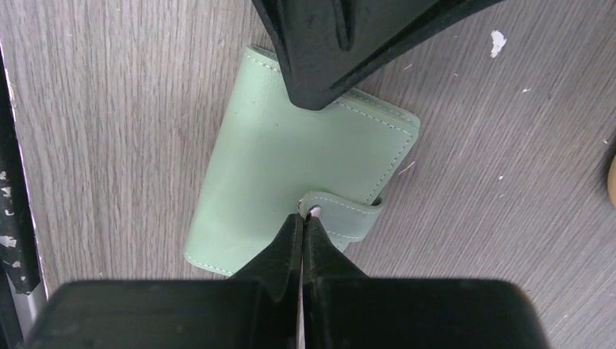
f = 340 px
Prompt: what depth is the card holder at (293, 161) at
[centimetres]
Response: It's roughly 14.0 centimetres from the lens.

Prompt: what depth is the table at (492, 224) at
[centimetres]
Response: It's roughly 18.8 centimetres from the lens.

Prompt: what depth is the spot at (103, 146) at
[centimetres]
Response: It's roughly 15.3 centimetres from the lens.

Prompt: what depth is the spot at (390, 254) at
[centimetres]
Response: It's roughly 19.5 centimetres from the lens.

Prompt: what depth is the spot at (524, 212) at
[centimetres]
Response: It's roughly 18.6 centimetres from the lens.

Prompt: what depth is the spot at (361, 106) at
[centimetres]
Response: It's roughly 13.0 centimetres from the lens.

